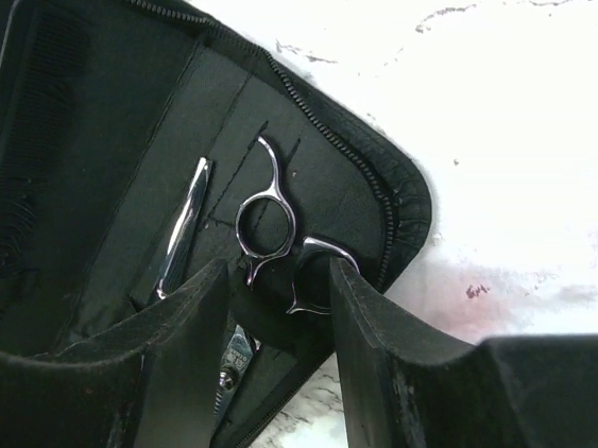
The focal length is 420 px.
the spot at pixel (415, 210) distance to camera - 14 cm
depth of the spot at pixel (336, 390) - 17 cm
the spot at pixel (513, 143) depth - 13 cm
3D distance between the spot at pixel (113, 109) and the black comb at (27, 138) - 3 cm
